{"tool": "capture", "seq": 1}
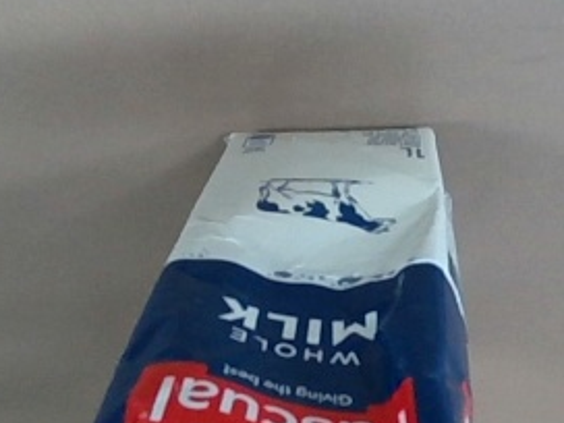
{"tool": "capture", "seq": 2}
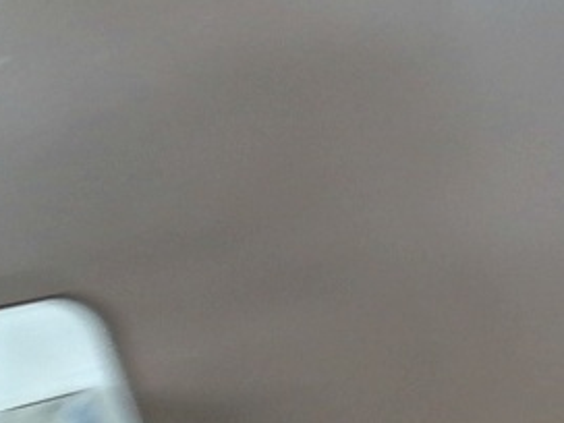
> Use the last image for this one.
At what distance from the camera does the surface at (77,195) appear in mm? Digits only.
556
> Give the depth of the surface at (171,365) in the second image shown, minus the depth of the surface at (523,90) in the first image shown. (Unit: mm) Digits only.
295
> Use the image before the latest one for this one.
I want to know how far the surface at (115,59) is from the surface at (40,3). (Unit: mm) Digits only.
31
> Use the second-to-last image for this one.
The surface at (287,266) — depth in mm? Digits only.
201
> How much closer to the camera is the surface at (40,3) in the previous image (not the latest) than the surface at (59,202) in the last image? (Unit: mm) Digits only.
269
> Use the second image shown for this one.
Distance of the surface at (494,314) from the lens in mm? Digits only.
531
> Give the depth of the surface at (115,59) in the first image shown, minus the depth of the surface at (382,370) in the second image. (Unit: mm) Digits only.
-260
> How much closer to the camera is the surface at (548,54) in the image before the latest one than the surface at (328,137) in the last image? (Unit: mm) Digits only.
236
